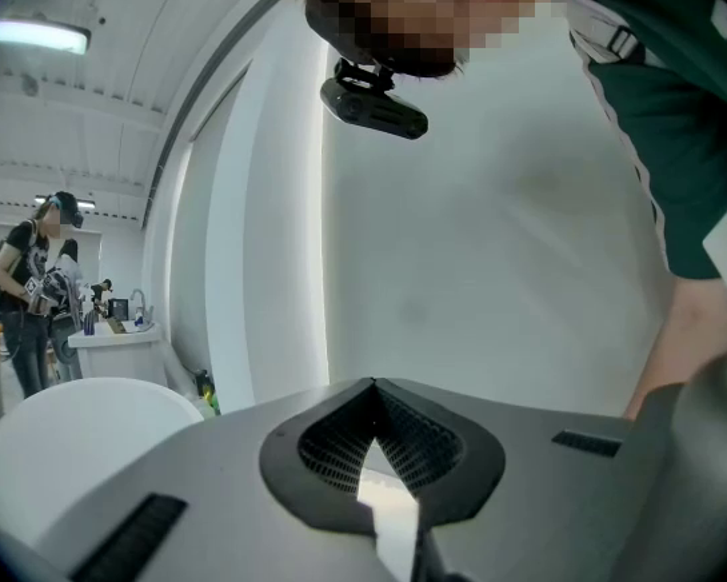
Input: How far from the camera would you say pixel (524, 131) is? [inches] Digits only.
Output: 8.2
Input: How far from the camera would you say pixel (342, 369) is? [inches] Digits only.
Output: 16.1
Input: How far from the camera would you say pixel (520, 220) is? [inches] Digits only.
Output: 9.0
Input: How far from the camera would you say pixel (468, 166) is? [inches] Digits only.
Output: 10.3
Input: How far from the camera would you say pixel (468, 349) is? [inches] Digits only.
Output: 11.0
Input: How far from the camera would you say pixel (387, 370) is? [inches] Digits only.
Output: 14.0
